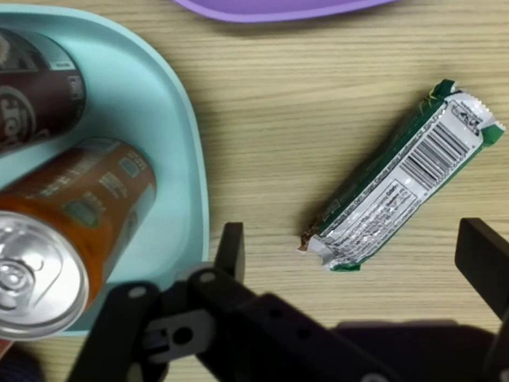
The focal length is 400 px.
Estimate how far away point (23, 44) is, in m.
0.180
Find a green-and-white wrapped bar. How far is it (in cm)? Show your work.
Location: (398, 181)
Opposite edges: (321, 258), (479, 100)
Size in pixels = √((479 - 321)² + (258 - 100)²) = 223 px
True size ≈ 12.8 cm
Depth = focal length · true size / size in pixels = 400 · 12.8 / 223 = 23.0 cm
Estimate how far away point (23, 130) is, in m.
0.170
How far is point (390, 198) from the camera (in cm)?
22.4
